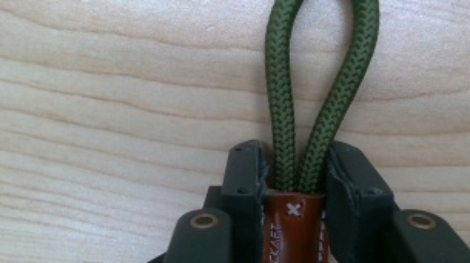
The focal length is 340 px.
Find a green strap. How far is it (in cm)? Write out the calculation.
Position in the image: (322, 137)
Opposite edges: (267, 79), (361, 79)
Span in the image = 361 - 267 = 94 px
Physical span ~ 2.3 cm
Depth = focal length * physical span / span in the image = 340 * 2.3 / 94 = 8.3 cm
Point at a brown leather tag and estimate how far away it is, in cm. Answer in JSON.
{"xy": [295, 256], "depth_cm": 8.7}
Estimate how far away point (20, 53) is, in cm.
10.2
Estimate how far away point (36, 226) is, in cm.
11.6
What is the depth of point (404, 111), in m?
0.10
